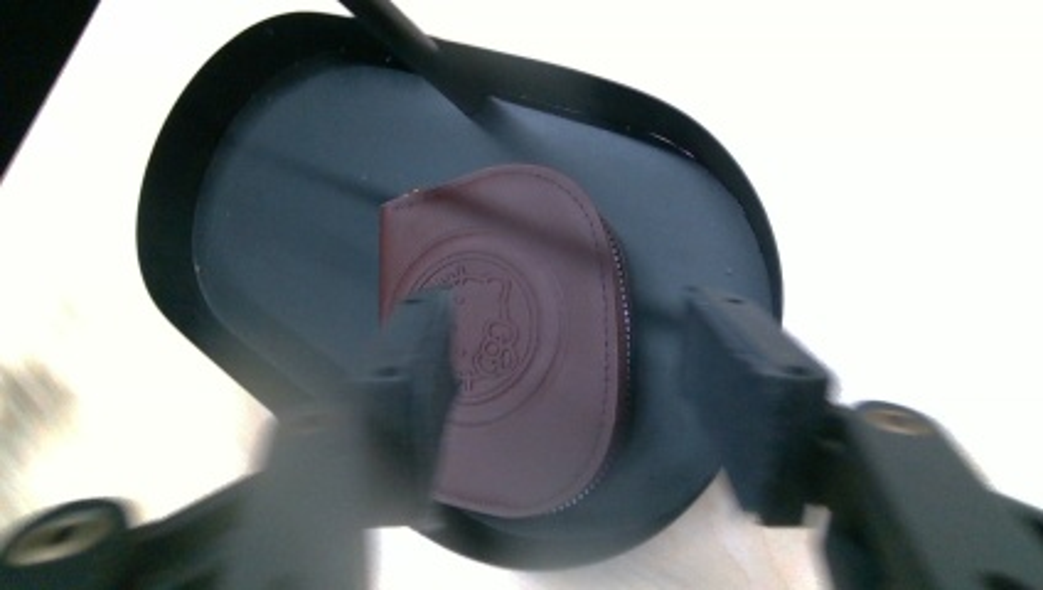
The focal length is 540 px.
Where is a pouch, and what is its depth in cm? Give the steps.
Location: (515, 333)
Edge pixels: (465, 178), (568, 501)
Apparent size = sqrt((568 - 465)^2 + (501 - 178)^2) = 339 px
Real size ≈ 10.4 cm
Distance from the camera = focal length * real size / apparent size = 540 * 10.4 / 339 = 16.6 cm
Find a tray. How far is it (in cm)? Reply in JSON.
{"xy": [247, 185], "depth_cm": 27.3}
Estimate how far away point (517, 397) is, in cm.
15.8
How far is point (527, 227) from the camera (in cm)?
16.3
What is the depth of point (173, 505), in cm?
24.8
